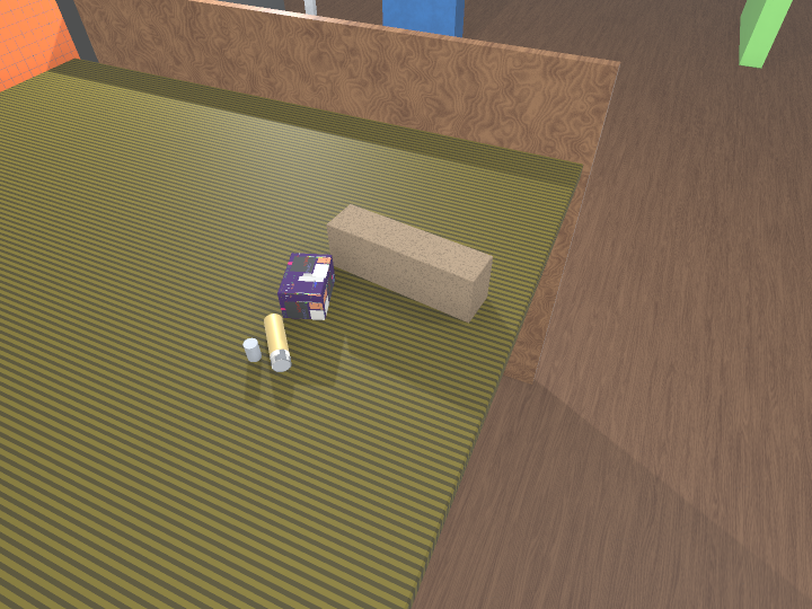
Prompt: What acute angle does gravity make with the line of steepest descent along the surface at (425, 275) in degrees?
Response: 0

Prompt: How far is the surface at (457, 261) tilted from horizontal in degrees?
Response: 0

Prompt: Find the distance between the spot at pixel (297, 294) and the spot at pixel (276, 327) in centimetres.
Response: 4.3

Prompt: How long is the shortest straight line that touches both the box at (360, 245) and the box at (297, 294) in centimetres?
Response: 1.9

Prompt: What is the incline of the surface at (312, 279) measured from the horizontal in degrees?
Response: 0

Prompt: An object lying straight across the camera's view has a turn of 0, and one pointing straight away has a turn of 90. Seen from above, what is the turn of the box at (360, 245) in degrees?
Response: 31

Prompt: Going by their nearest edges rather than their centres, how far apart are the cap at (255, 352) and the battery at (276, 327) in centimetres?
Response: 0.9

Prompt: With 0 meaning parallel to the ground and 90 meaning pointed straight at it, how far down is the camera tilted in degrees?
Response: 46

